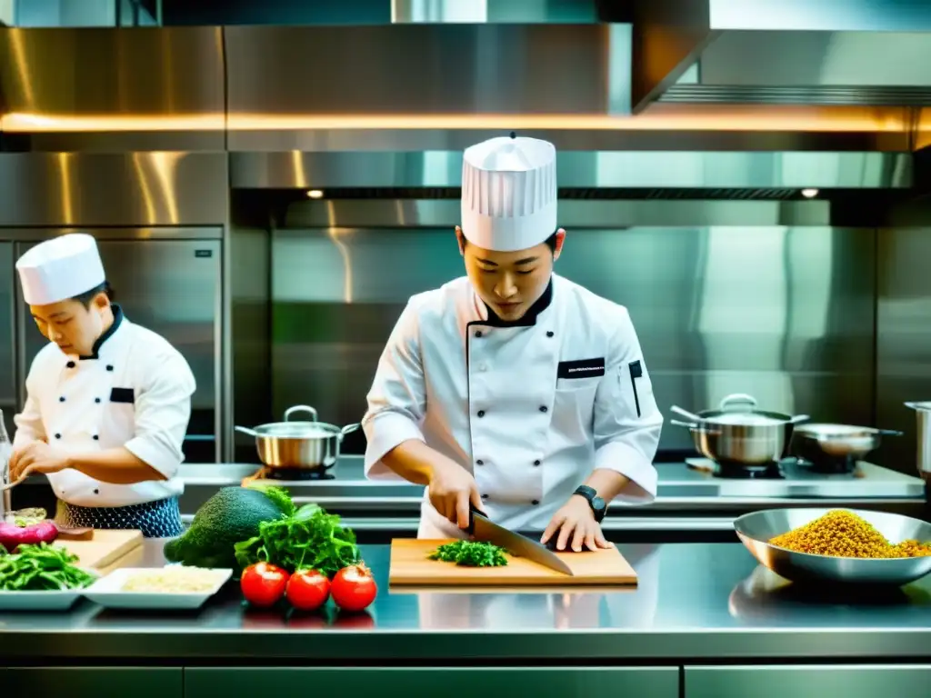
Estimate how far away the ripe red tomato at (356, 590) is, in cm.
143.5
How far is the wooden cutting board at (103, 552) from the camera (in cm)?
181.2
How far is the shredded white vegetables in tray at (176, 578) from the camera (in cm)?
148.0
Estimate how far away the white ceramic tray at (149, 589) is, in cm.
143.7
